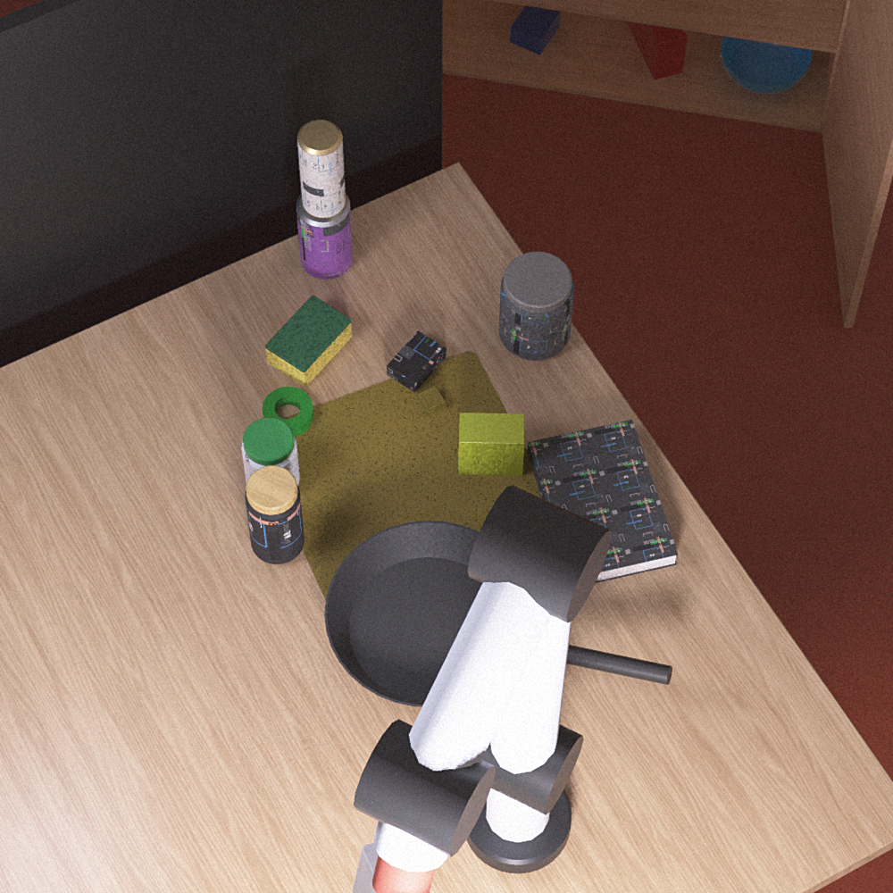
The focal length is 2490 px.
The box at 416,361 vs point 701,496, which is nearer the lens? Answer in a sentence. Between point 701,496 and the box at 416,361, the nearer to the camera turns out to be the box at 416,361.
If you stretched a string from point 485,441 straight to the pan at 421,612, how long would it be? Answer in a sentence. In the real scene, point 485,441 and the pan at 421,612 are separated by 0.7 ft, point to point.
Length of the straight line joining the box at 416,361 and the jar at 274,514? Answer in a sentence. The box at 416,361 and the jar at 274,514 are 1.1 ft apart.
